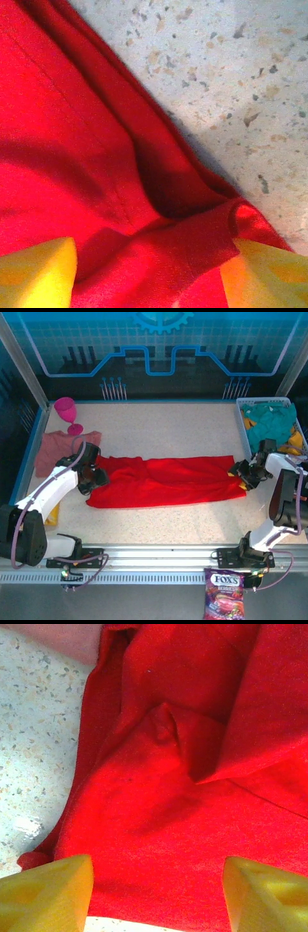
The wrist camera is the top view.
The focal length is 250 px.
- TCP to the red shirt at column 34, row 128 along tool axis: 3.4 centimeters
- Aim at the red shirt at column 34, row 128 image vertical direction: Up
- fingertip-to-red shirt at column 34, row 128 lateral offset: Left 4.9 centimeters
